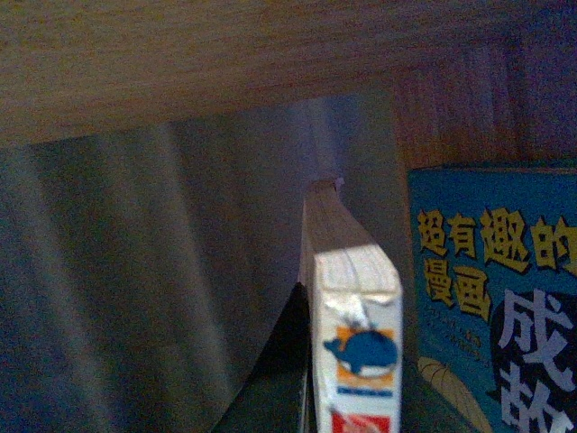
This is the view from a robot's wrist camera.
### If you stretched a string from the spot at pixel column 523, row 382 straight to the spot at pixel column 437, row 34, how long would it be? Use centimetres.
16.8

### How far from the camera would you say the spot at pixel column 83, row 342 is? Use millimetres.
482

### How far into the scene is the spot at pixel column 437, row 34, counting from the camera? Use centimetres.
15.6

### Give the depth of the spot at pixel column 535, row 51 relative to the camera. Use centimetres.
17.6

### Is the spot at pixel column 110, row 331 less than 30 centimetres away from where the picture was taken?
nope

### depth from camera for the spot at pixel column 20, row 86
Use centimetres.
12.5

